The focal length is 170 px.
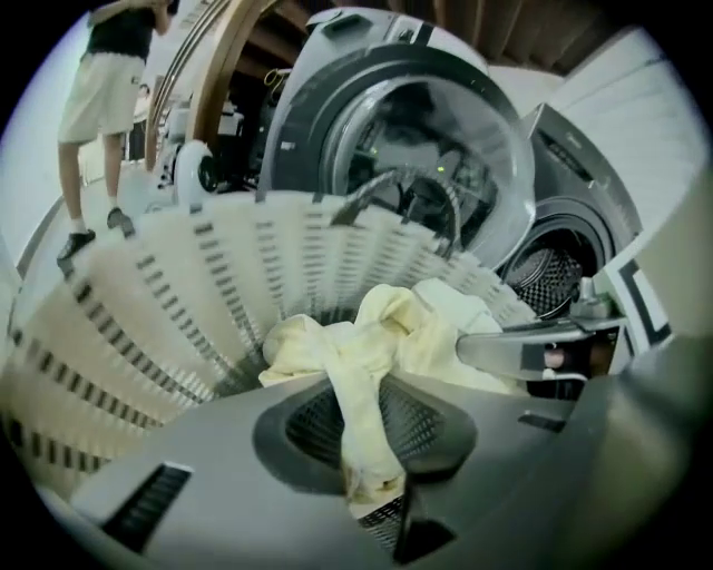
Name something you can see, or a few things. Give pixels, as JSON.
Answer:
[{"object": "crumpled pale-yellow cloth", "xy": [360, 347]}]

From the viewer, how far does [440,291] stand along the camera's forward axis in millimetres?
180

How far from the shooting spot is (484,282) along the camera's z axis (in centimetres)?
20.2

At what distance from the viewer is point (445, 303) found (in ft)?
0.549

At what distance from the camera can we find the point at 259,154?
105.3 centimetres

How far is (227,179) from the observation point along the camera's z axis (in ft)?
3.488

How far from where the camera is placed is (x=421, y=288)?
0.180 m

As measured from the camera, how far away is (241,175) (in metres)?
1.162

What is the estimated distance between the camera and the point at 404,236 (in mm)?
175
